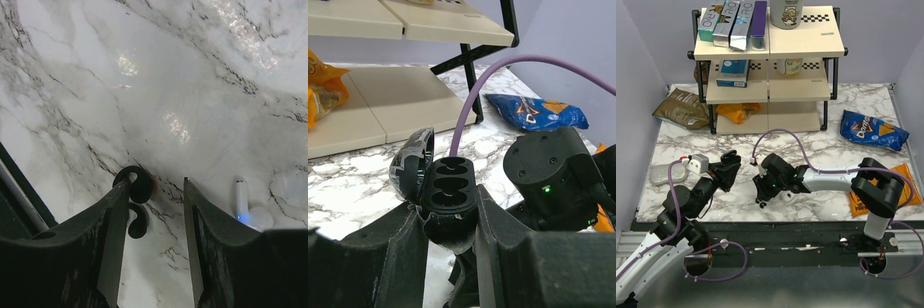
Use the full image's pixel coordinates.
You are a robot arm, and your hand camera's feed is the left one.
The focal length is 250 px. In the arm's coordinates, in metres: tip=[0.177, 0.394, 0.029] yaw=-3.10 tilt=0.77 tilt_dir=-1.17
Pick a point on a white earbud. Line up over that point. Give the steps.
White earbud: pixel (246, 208)
Going straight down, the gripper lands at: (163, 182)
Offset right in the picture: about 0.051 m
Offset up in the picture: about -0.010 m
Picture right, in the arm's axes = (cos(yaw), sin(yaw)) = (cos(-3.10), sin(-3.10)) = (-0.999, -0.042)
Picture up, in the arm's axes = (-sin(yaw), cos(yaw)) = (0.042, -0.999)
Move = offset right * picture right + offset up * picture up = 0.051 * (-0.999, -0.042) + (-0.010) * (0.042, -0.999) = (-0.051, 0.008) m
New position = tip + move = (0.177, 0.394) + (-0.051, 0.008) = (0.126, 0.402) m
Distance to move = sqrt((-0.051)^2 + 0.008^2) = 0.052 m
Lined up already (within 0.02 m)? 0.052 >= 0.02, so no
